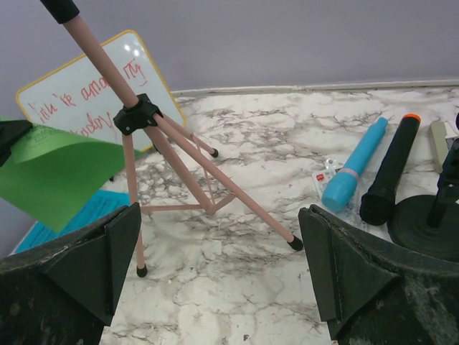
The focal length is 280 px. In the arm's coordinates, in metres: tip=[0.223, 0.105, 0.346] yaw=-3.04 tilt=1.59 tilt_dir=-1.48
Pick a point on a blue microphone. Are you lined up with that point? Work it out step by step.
Blue microphone: pixel (356, 172)
Going straight down, the gripper lands at: (304, 339)
Error right in the image ≈ 0.134 m
Error up in the image ≈ 0.234 m
Image right, in the arm's axes = (cos(yaw), sin(yaw)) = (cos(-3.04), sin(-3.04)) = (-0.995, -0.101)
Image up, in the arm's axes = (-sin(yaw), cos(yaw)) = (0.101, -0.995)
Move = error right · image right + error up · image up = 0.134 · (-0.995, -0.101) + 0.234 · (0.101, -0.995) = (-0.110, -0.246) m
Goal = tip + move = (0.223, 0.105) + (-0.110, -0.246) = (0.113, -0.141) m
Distance to move = √((-0.110)² + (-0.246)²) = 0.269 m
Lined up (within 0.02 m)? 0.269 ≥ 0.02, so no
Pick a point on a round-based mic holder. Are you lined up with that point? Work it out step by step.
Round-based mic holder: pixel (430, 223)
Going straight down, the gripper lands at: (304, 339)
Error right in the image ≈ 0.207 m
Error up in the image ≈ 0.125 m
Image right, in the arm's axes = (cos(yaw), sin(yaw)) = (cos(-3.04), sin(-3.04)) = (-0.995, -0.101)
Image up, in the arm's axes = (-sin(yaw), cos(yaw)) = (0.101, -0.995)
Move = error right · image right + error up · image up = 0.207 · (-0.995, -0.101) + 0.125 · (0.101, -0.995) = (-0.193, -0.145) m
Goal = tip + move = (0.223, 0.105) + (-0.193, -0.145) = (0.030, -0.040) m
Distance to move = √((-0.193)² + (-0.145)²) = 0.241 m
Lined up (within 0.02 m)? 0.241 ≥ 0.02, so no
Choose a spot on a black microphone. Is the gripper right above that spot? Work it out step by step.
Black microphone: pixel (391, 172)
Going straight down, the gripper lands at: (304, 339)
Error right in the image ≈ 0.186 m
Error up in the image ≈ 0.218 m
Image right, in the arm's axes = (cos(yaw), sin(yaw)) = (cos(-3.04), sin(-3.04)) = (-0.995, -0.101)
Image up, in the arm's axes = (-sin(yaw), cos(yaw)) = (0.101, -0.995)
Move = error right · image right + error up · image up = 0.186 · (-0.995, -0.101) + 0.218 · (0.101, -0.995) = (-0.163, -0.236) m
Goal = tip + move = (0.223, 0.105) + (-0.163, -0.236) = (0.060, -0.131) m
Distance to move = √((-0.163)² + (-0.236)²) = 0.287 m
Lined up (within 0.02 m)? 0.287 ≥ 0.02, so no
